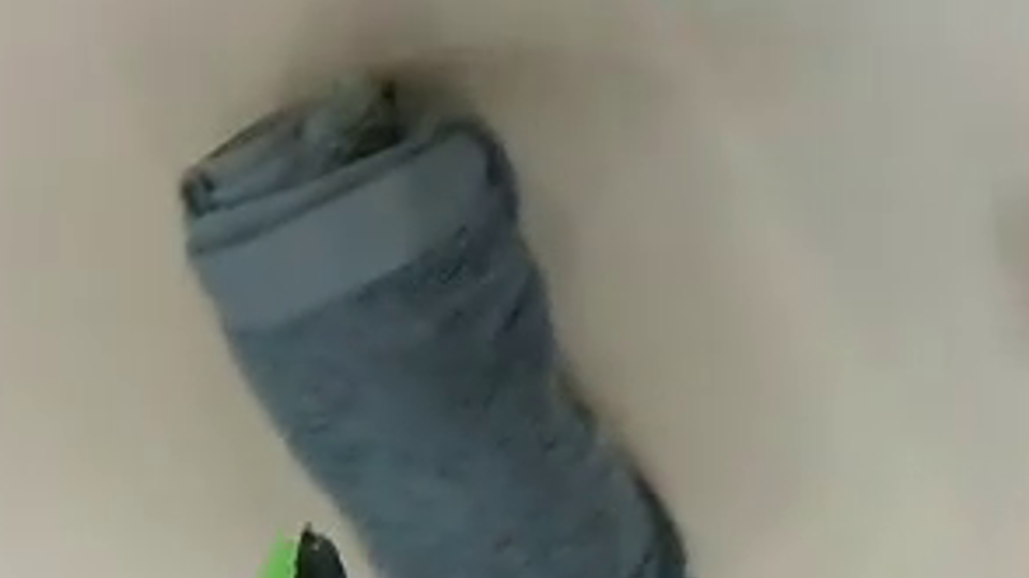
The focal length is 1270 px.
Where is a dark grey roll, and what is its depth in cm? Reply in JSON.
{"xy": [365, 264], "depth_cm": 29.3}
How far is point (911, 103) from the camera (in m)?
0.35
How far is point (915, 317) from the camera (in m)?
0.37
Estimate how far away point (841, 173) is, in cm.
35.7
